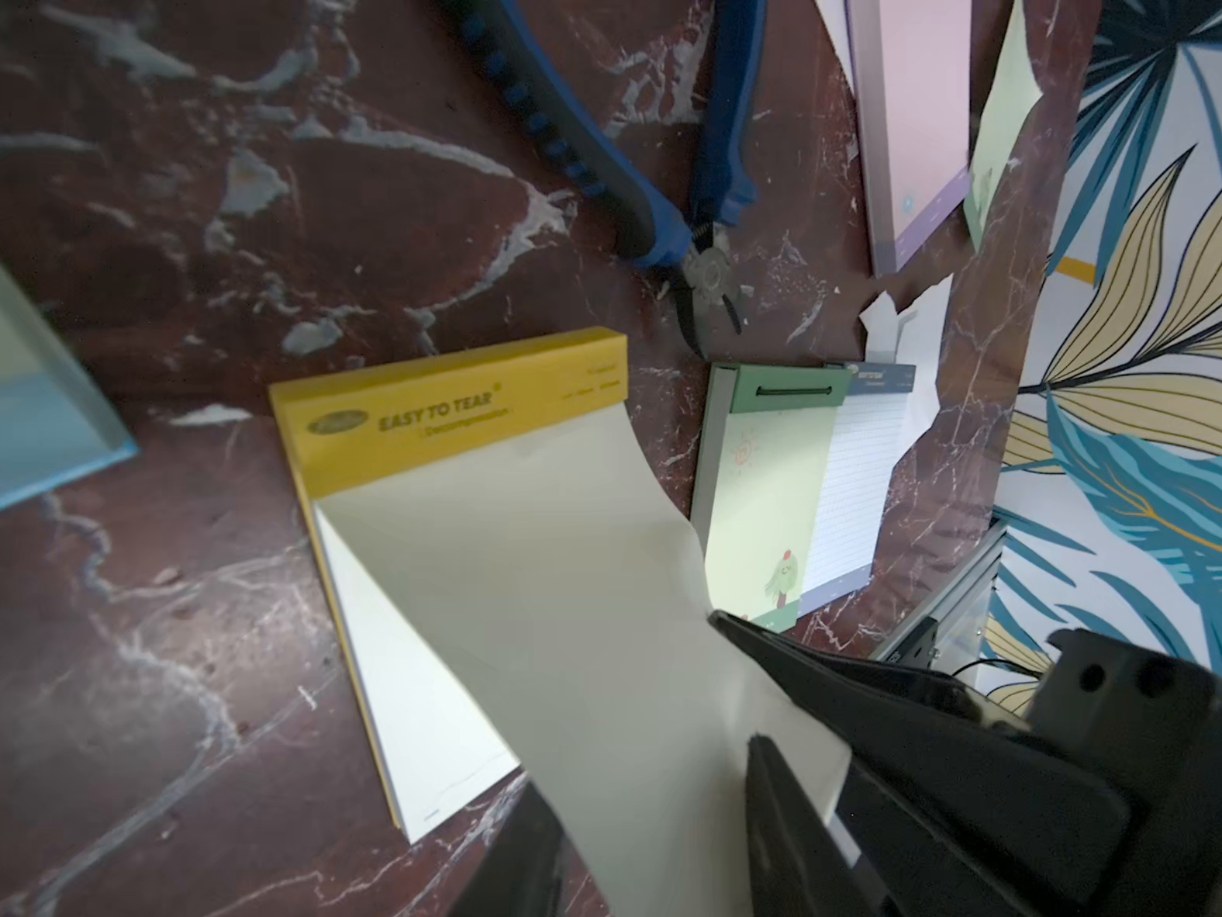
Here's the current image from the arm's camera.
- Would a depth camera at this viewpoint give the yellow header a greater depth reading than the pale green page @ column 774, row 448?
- No.
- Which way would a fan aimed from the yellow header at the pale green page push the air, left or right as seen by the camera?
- Right.
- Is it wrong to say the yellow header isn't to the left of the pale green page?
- Yes.
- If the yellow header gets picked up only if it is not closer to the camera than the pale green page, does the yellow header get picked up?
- No.
